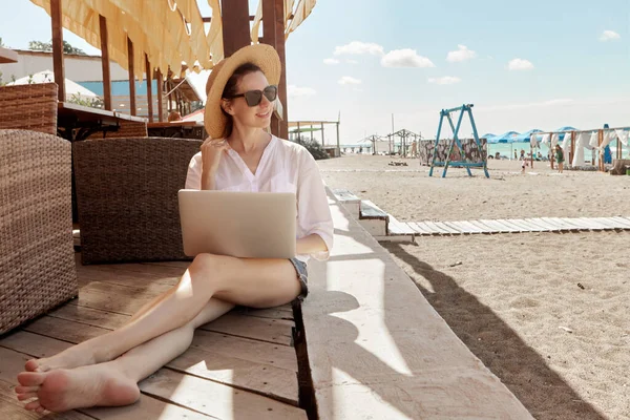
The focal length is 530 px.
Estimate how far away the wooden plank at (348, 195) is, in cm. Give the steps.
Opposite edges: (334, 195), (359, 197)
Physical size ≈ 28.2 cm
Apparent size = √((359 - 334)² + (197 - 195)²) = 25 px
Distance from the camera = focal length × physical size / apparent size = 530 × 28.2 / 25 = 597.8 cm
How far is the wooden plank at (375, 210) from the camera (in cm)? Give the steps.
Opposite edges: (360, 215), (388, 215)
Physical size ≈ 29.2 cm
Apparent size = 388 - 360 = 28 px
Distance from the camera = focal length × physical size / apparent size = 530 × 29.2 / 28 = 552.7 cm
